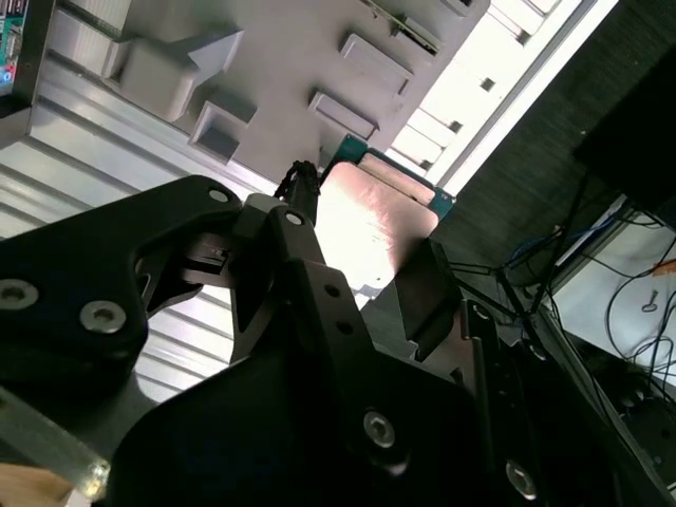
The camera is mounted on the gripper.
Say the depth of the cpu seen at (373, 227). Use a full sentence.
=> The camera is separated from the cpu seen at (373, 227) by 149mm.
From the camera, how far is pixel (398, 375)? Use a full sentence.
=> Relative to the camera, pixel (398, 375) sits at a depth of 85mm.
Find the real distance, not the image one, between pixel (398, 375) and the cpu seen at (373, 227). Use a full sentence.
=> In the real scene, pixel (398, 375) and the cpu seen at (373, 227) are separated by 72mm, point to point.
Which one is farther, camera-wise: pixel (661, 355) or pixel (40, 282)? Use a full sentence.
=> Comparing how far pixel (661, 355) and pixel (40, 282) are from the camera, the farther is pixel (661, 355).
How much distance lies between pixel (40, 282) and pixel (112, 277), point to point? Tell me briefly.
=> Going straight from pixel (40, 282) to pixel (112, 277) covers 11mm.
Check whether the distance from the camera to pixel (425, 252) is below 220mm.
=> yes
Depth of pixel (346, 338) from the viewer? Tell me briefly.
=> The camera sees pixel (346, 338) at a depth of 79mm.
